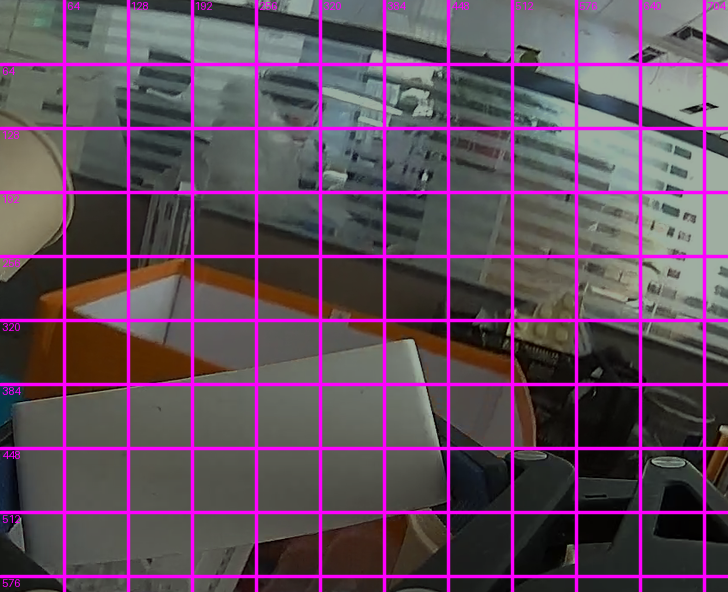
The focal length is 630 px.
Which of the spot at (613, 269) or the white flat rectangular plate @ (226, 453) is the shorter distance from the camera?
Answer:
white flat rectangular plate @ (226, 453)
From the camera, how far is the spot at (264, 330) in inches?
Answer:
19.8
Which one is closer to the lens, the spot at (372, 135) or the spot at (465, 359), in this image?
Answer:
spot at (465, 359)
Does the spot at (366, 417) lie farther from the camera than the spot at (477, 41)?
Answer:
No
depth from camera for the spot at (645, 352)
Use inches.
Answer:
24.1
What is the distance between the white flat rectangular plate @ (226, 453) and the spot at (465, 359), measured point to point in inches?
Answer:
15.4
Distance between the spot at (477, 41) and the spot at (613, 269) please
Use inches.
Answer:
186.8
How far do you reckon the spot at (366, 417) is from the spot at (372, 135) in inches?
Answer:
21.1
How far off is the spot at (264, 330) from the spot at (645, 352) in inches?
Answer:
15.3
